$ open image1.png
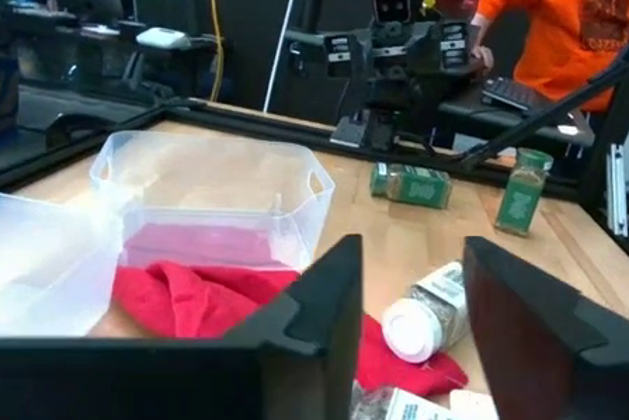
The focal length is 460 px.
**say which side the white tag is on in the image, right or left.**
Right.

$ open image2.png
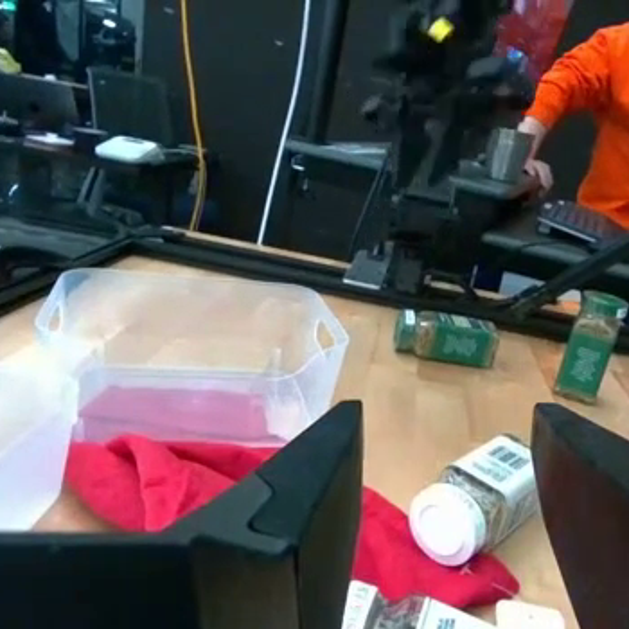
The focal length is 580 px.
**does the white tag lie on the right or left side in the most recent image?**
Right.

